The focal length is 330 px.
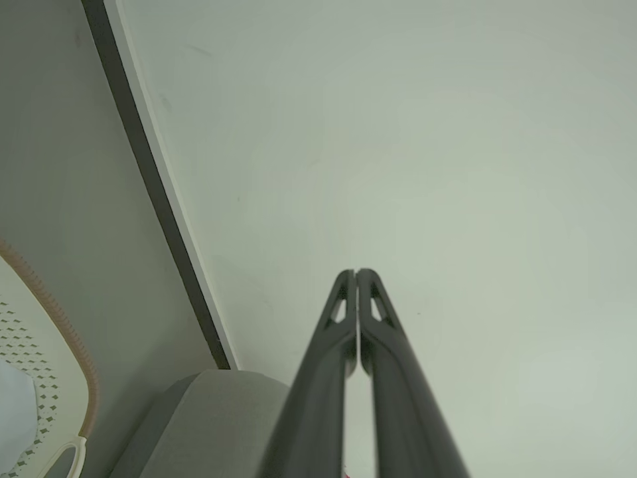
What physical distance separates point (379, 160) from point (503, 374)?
72.5 cm

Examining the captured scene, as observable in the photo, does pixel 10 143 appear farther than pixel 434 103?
No

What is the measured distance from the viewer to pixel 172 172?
72.0cm

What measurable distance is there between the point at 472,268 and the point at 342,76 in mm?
500

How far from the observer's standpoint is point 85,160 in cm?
59.5

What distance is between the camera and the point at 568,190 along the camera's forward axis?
2.003 feet

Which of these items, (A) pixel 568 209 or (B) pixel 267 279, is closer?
(A) pixel 568 209

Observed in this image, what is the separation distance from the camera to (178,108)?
0.656m

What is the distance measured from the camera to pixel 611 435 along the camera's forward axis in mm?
938

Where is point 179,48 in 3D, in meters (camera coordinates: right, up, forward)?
(-0.245, 0.339, 0.604)

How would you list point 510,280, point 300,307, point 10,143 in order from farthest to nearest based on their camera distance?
1. point 300,307
2. point 510,280
3. point 10,143

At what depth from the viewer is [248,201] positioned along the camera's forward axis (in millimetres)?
728

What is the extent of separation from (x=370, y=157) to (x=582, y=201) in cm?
44.9

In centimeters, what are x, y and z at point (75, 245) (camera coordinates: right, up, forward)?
(-40.5, -1.1, 56.9)

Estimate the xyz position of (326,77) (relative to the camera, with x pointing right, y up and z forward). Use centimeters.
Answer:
(1.6, 28.9, 59.0)

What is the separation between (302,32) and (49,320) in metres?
0.552

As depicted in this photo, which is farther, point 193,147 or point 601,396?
point 601,396

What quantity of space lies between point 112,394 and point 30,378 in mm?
243

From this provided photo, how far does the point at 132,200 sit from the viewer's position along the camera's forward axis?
27.57 inches

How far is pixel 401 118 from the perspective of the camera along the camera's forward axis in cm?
60.3

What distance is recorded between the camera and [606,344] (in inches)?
30.39

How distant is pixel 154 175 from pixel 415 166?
1.799 ft

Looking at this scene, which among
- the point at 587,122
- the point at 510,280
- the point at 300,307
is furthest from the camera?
the point at 300,307
